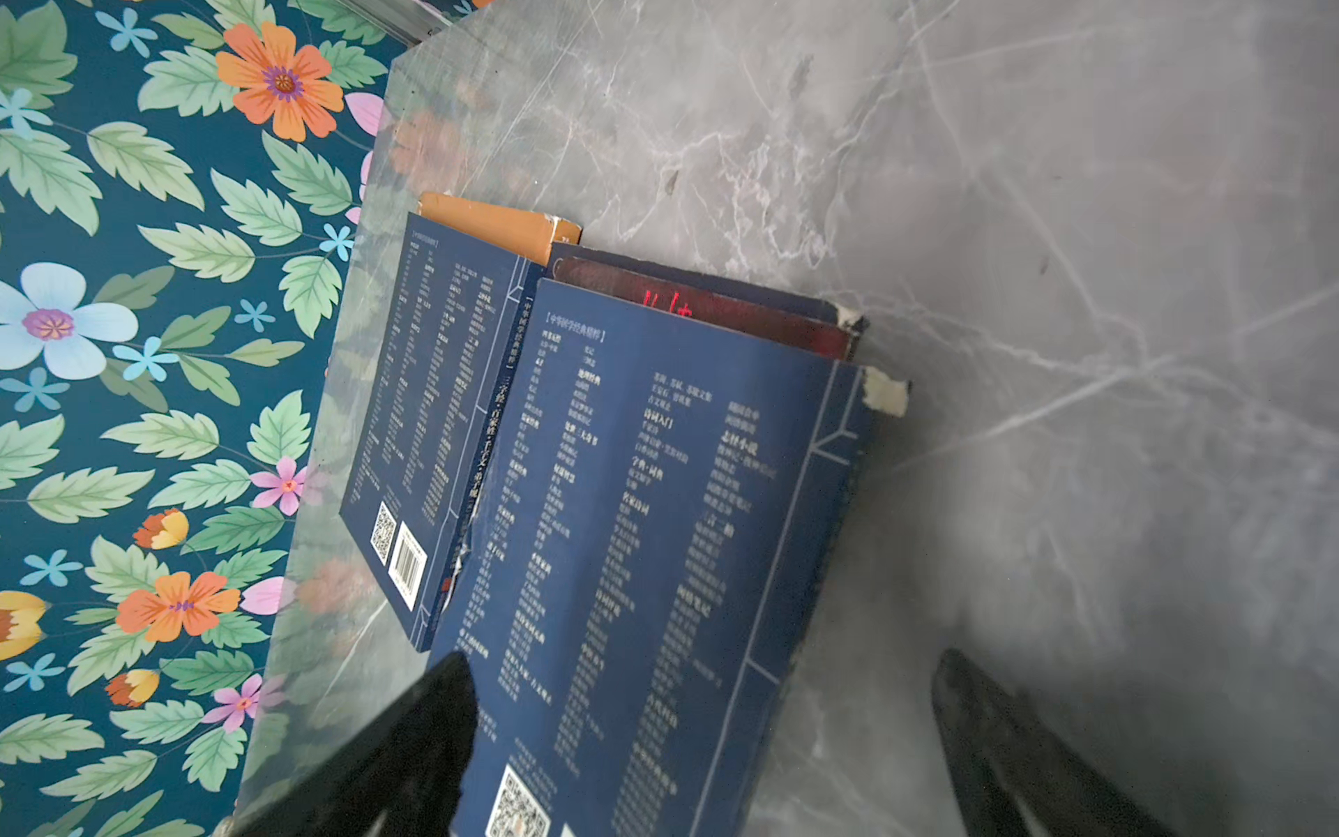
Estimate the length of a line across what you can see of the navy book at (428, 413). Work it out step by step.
True span ≈ 17.8 cm
Edges: (381, 585), (476, 238)
Span in the image = √((476 - 381)² + (585 - 238)²) = 360 px
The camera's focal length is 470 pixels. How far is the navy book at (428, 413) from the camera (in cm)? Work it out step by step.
Depth = focal length × true span / span in the image = 470 × 17.8 / 360 = 23.2 cm
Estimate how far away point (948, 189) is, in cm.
11.9
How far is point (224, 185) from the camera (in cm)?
41.4
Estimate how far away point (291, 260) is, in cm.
45.9
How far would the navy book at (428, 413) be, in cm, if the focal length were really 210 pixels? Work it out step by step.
Depth = focal length × true span / span in the image = 210 × 17.8 / 360 = 10.4 cm
